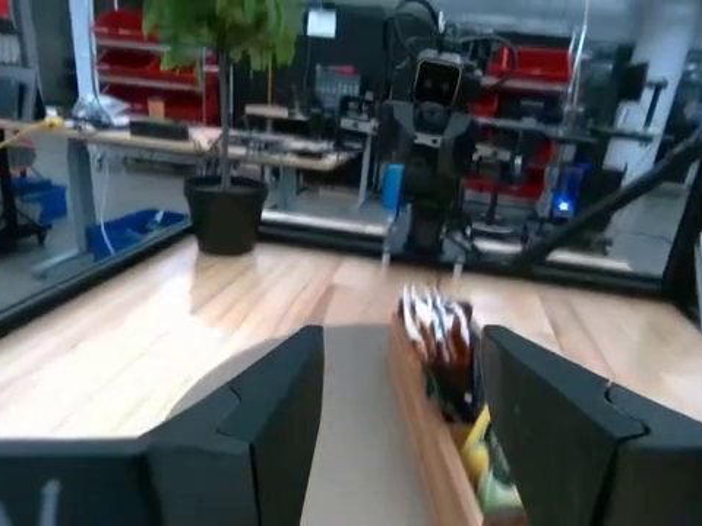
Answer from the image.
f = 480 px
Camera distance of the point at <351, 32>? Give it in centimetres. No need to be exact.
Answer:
386 centimetres
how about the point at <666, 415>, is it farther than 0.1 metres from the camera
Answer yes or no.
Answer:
No
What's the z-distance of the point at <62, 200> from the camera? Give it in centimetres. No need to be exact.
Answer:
313 centimetres
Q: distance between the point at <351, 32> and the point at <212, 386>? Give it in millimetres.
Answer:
4000 millimetres
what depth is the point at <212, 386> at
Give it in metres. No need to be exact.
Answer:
0.39 metres
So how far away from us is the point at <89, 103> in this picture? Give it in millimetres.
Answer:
2396 millimetres
